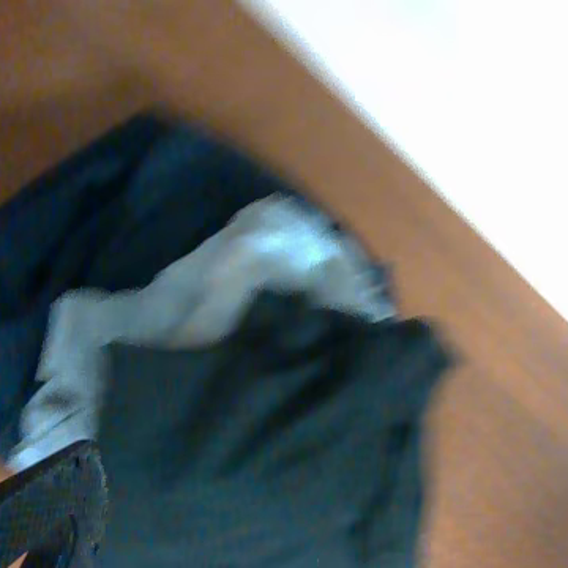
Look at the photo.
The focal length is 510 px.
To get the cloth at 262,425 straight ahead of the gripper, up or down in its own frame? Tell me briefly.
The gripper should go down.
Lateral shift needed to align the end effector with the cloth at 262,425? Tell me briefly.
Best guess: 3.7 cm to the left.
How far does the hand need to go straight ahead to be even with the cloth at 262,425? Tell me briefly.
That'd be 9.2 cm.
